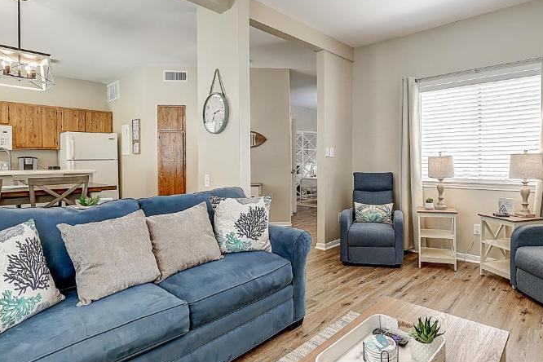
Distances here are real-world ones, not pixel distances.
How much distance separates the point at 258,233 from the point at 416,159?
236 centimetres

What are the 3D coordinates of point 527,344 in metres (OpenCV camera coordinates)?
(1.67, 1.06, 2.02)

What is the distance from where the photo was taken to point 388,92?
429 cm

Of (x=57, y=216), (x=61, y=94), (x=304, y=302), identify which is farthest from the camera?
(x=61, y=94)

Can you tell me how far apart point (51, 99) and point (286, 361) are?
22.0 ft

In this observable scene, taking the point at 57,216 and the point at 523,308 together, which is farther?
the point at 523,308

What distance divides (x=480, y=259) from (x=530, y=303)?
0.73 m

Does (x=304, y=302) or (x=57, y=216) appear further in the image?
(x=304, y=302)

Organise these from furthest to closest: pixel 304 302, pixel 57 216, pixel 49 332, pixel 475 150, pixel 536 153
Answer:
pixel 475 150, pixel 536 153, pixel 304 302, pixel 57 216, pixel 49 332

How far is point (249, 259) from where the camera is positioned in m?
2.39

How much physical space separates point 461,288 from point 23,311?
10.3ft

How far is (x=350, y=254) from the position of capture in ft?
12.4

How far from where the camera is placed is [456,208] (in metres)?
3.76

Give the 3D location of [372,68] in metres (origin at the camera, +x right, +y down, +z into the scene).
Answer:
(1.42, -1.57, 4.47)

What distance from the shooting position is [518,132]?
318cm

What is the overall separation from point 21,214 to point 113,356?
937 millimetres

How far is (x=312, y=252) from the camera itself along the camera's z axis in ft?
14.7

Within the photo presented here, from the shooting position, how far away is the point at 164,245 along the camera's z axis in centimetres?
223

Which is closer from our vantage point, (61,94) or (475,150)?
(475,150)

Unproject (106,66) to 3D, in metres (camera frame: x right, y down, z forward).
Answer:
(-2.75, -1.99, 6.24)

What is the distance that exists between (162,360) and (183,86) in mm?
5018

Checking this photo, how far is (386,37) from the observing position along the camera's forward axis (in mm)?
4152

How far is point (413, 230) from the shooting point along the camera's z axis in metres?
4.05
